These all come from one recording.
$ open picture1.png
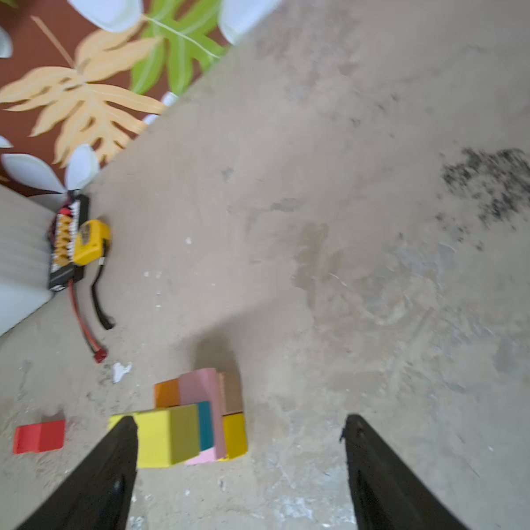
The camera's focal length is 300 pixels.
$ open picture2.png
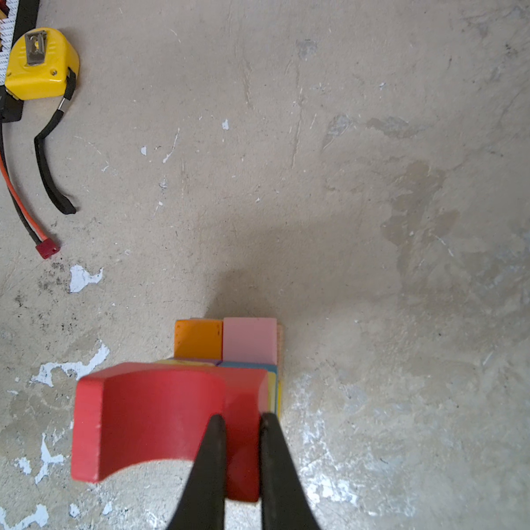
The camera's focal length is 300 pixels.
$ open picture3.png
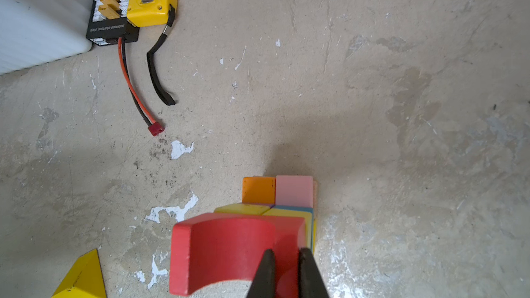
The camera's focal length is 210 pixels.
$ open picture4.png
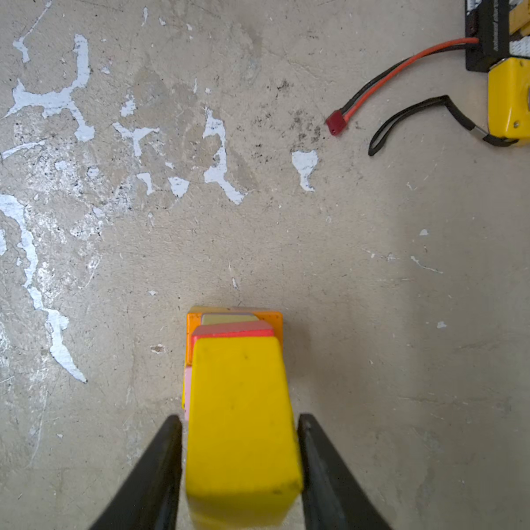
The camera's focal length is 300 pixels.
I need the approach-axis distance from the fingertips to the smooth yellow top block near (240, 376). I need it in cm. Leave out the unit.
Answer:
0.6
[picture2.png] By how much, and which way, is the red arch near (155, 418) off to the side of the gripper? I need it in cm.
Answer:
left 2.9
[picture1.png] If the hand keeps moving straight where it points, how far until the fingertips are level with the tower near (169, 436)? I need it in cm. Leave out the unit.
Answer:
5.7
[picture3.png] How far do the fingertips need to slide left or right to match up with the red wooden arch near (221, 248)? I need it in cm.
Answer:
left 3.2
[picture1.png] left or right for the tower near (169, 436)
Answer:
left
